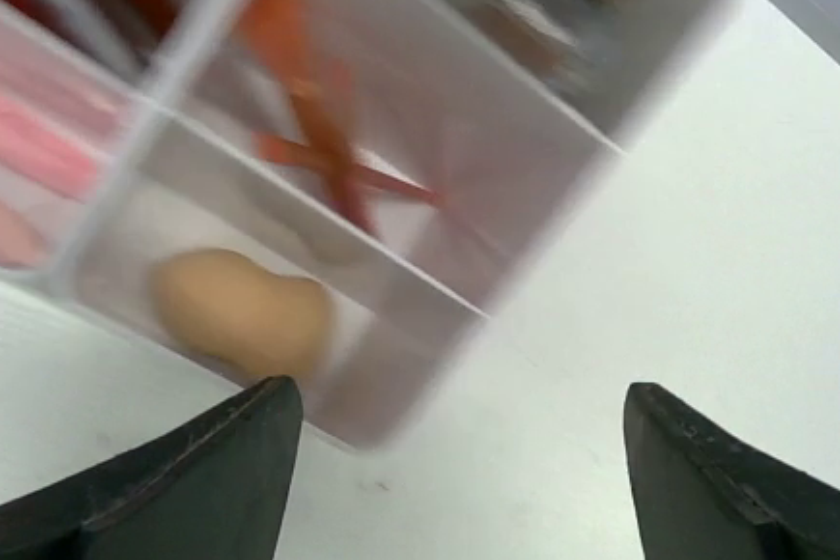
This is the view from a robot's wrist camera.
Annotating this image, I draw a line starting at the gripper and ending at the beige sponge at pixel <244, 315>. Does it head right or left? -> left
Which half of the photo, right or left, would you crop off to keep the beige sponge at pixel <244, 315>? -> right
